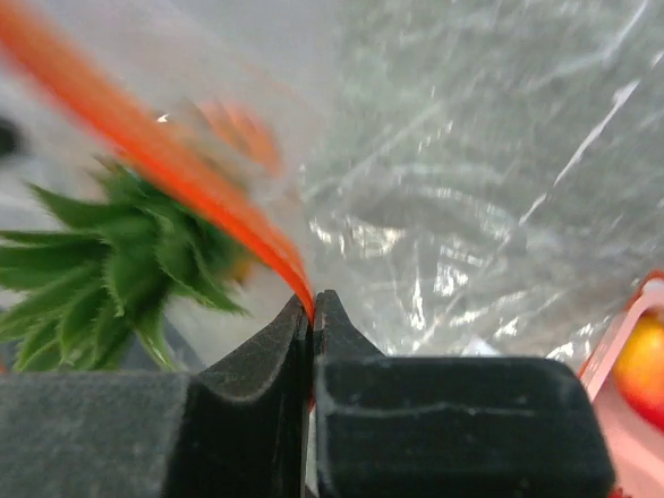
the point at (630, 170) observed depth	33.7 centimeters
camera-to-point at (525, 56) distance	37.9 centimeters
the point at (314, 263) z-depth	42.0 centimeters
